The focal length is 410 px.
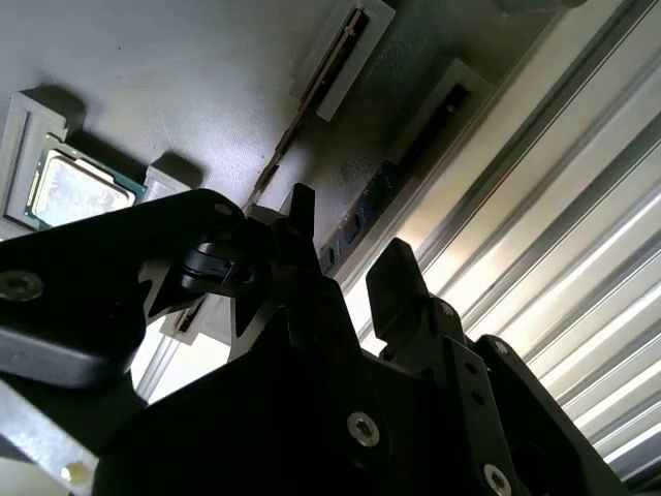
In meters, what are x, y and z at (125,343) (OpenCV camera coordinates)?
(-0.032, 0.015, 0.064)

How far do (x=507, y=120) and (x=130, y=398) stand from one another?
148mm

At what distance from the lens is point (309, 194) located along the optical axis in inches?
5.35

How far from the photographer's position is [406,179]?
13.4 cm

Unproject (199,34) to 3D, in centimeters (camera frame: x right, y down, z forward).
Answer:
(-4.2, -7.0, 13.3)

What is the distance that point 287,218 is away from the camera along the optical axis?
121mm

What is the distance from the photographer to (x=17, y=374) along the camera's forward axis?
0.059 m

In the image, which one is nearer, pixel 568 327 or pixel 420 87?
pixel 420 87

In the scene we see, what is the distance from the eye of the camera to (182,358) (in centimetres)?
21.5

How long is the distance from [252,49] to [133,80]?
0.143 ft

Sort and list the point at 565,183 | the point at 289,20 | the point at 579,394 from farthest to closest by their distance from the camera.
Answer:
the point at 579,394, the point at 565,183, the point at 289,20

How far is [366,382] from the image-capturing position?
0.235ft

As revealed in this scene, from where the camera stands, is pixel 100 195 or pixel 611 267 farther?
pixel 611 267

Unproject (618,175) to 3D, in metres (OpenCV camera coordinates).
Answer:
(0.113, -0.028, 0.159)

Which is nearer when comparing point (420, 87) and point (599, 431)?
point (420, 87)

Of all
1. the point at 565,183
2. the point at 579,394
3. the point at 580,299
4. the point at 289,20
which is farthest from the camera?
the point at 579,394

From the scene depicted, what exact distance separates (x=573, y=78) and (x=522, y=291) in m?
0.092

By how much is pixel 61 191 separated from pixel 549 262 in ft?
0.657

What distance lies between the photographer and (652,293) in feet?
0.609

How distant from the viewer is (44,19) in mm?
132

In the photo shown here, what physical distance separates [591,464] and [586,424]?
0.616ft

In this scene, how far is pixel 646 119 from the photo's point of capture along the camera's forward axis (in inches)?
5.84

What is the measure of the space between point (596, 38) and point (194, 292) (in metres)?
0.152
